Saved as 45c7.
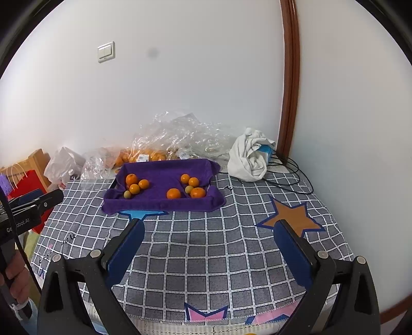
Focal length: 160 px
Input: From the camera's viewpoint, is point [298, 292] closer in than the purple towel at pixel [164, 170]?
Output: yes
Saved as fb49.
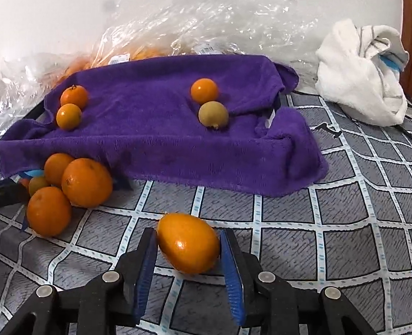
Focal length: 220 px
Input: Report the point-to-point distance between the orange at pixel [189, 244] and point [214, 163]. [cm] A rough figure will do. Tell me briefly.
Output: Just about 7 cm.
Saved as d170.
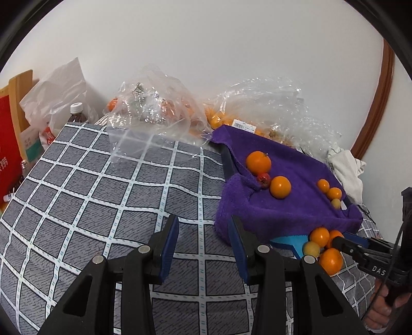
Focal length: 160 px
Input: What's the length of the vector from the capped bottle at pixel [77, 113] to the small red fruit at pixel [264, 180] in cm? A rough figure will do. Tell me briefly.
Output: ~39 cm
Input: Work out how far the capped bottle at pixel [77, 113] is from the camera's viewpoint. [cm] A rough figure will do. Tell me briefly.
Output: 24 cm or so.
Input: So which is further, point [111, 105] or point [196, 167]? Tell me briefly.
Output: Point [111, 105], I'd say.
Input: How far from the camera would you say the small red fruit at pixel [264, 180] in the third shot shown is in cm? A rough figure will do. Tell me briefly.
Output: Approximately 22 cm.
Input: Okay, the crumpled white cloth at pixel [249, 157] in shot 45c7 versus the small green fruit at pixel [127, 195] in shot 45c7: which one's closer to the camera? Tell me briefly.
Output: The small green fruit is closest.
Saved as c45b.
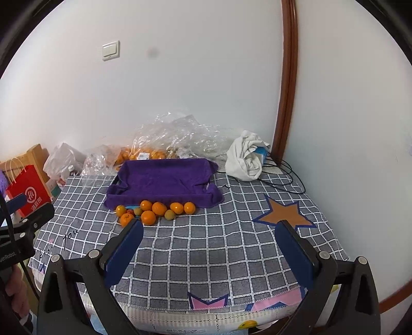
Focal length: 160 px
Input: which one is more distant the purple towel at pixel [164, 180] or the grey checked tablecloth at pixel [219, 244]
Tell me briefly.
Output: It's the purple towel.
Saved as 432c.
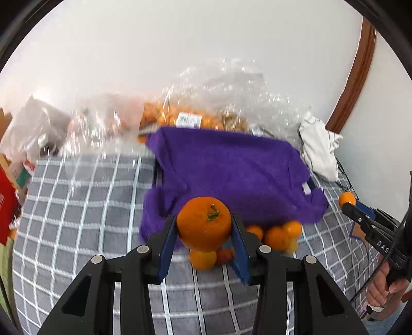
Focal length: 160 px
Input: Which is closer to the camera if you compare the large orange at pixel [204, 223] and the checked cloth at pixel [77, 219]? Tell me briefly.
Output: The large orange is closer to the camera.
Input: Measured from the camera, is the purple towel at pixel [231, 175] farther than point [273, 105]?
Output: no
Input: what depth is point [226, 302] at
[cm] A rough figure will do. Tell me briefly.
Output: Depth: 16 cm.
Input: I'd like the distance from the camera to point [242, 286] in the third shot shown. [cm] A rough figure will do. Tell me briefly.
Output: Approximately 12 cm.
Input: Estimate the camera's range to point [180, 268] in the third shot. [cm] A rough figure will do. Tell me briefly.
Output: I'd say 12 cm.
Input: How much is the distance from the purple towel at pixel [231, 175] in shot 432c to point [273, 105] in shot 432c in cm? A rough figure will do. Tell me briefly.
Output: Around 28 cm.
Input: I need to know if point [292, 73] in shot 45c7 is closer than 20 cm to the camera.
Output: no
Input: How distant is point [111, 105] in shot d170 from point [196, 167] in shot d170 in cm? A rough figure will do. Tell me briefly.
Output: roughly 25 cm
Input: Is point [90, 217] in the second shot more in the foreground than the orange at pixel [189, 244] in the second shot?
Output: no
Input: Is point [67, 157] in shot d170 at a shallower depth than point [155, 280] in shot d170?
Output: no
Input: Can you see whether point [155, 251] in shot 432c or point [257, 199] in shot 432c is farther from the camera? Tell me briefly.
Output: Point [257, 199] in shot 432c is further.
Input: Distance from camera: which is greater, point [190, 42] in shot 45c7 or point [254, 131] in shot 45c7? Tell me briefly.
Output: That would be point [254, 131] in shot 45c7.
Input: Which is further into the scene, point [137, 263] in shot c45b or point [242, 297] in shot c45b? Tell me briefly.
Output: Point [137, 263] in shot c45b is farther.
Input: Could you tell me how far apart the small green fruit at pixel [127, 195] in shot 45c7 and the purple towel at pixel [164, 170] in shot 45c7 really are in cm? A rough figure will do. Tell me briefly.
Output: My estimate is 18 cm.
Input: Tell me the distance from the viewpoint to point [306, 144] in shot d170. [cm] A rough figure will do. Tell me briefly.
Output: The depth is 39 cm.
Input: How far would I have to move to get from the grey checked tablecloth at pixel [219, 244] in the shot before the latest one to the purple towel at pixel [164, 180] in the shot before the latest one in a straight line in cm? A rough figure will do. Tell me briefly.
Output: About 30 cm apart.
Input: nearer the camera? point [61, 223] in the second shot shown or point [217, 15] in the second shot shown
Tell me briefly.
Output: Looks like point [61, 223] in the second shot shown.
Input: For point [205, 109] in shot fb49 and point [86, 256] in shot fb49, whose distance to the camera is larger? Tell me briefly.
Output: Point [205, 109] in shot fb49 is deeper.
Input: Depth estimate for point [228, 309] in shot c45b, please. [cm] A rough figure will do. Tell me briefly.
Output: Point [228, 309] in shot c45b sits about 22 cm away.
